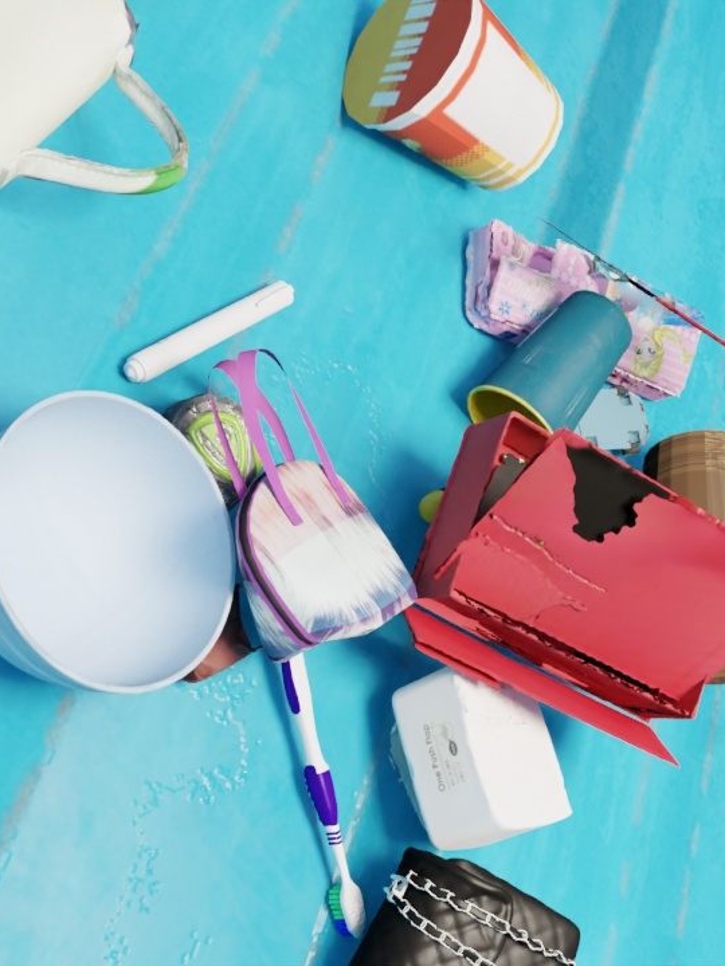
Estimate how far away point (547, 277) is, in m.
0.952
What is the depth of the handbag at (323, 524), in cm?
69.7
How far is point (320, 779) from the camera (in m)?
0.712
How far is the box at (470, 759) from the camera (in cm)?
77.9
